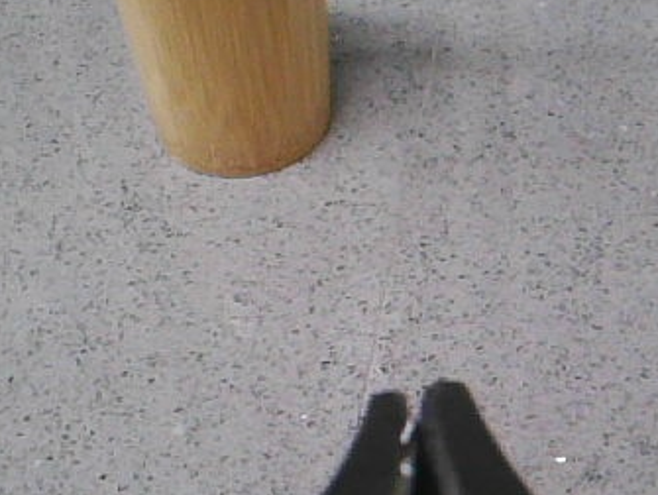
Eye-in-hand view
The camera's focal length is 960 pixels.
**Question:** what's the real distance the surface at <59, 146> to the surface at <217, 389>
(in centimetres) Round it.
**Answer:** about 15 cm

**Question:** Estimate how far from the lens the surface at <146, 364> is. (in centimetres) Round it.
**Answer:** about 37 cm

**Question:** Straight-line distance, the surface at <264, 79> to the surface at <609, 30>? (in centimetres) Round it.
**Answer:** about 20 cm

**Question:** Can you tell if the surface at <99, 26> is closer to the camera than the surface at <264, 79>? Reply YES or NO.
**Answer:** NO

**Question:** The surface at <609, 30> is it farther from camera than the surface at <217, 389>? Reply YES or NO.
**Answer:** YES

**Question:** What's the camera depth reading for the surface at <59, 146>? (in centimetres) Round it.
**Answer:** about 44 cm

